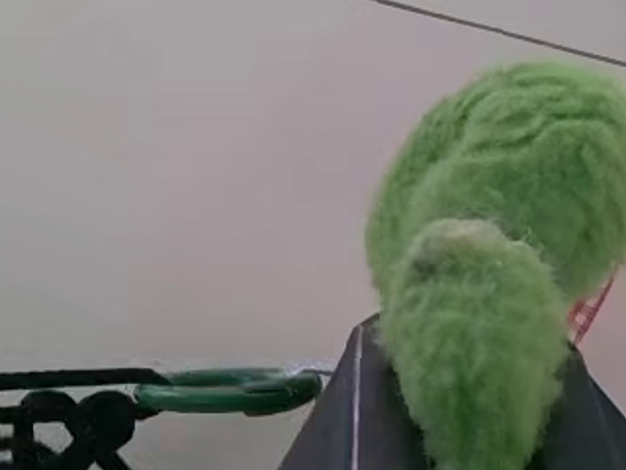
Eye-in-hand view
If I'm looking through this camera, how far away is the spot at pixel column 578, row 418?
about 67 mm
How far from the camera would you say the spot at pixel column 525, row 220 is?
about 77 mm
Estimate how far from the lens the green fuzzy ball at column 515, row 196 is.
about 78 mm
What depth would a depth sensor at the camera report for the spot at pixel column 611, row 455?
about 63 mm
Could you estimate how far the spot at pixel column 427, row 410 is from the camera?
about 64 mm
